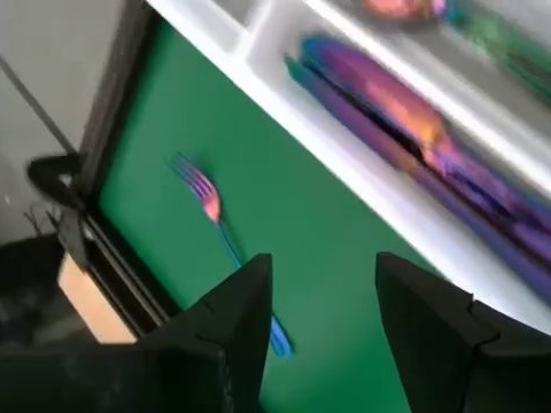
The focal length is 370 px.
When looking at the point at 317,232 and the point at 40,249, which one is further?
the point at 40,249

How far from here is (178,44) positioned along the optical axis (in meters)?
0.331

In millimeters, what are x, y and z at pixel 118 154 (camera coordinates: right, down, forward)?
(-170, -57, 411)

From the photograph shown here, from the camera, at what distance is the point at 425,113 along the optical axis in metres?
0.204

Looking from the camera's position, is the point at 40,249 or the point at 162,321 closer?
the point at 162,321

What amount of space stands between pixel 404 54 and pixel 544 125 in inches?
3.33

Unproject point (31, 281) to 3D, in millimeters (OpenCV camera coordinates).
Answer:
(-1283, 397, 1994)

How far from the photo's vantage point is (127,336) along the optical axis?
18.36 inches

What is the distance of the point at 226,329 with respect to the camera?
0.208 ft

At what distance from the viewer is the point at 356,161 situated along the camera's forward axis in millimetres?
221

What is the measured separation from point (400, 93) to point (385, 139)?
0.031 m

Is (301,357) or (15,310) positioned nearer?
(301,357)

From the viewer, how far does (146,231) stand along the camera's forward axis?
41.2cm

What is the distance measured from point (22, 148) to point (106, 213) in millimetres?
2416

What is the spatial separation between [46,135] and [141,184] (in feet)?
7.203

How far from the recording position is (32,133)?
2.281 metres

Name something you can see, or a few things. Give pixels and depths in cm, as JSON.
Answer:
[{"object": "loose fork", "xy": [210, 212], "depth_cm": 34.9}]

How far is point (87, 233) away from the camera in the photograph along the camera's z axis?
45.8 cm
